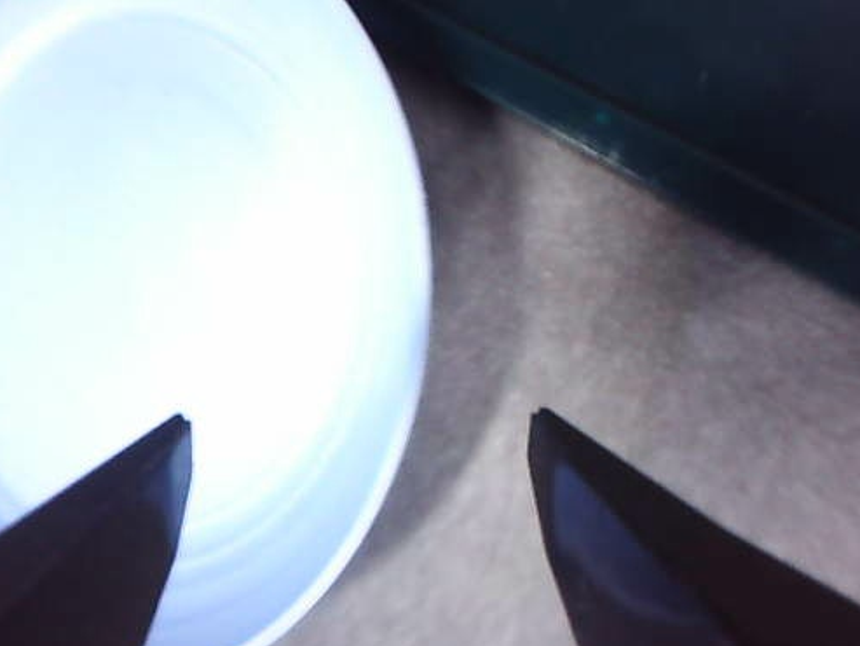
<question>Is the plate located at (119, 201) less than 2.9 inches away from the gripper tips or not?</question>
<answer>nope</answer>
